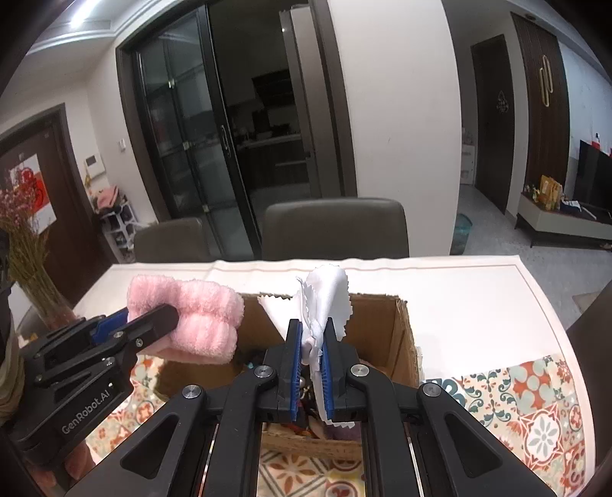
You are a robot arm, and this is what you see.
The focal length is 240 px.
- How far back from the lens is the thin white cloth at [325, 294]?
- 0.13 metres
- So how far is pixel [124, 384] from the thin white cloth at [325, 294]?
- 0.12 metres
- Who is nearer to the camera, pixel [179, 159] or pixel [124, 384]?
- pixel [124, 384]
